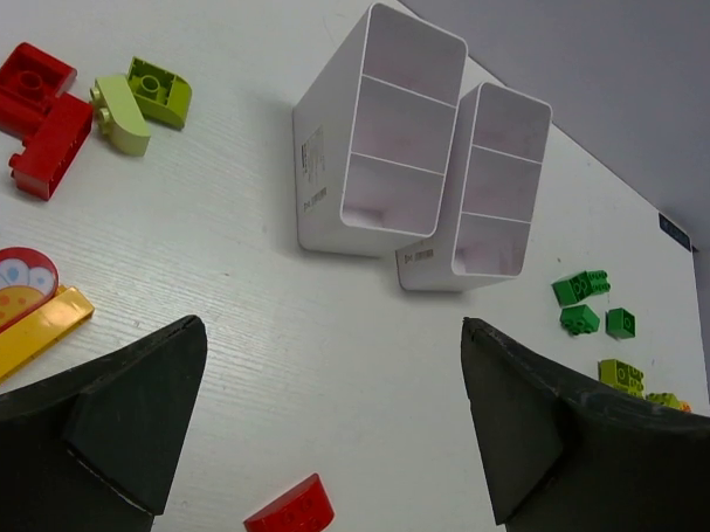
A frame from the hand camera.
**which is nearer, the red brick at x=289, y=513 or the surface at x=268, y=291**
the red brick at x=289, y=513

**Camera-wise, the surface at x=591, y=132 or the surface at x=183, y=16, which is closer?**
the surface at x=183, y=16

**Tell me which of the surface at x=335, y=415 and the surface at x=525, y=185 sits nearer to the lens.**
the surface at x=335, y=415

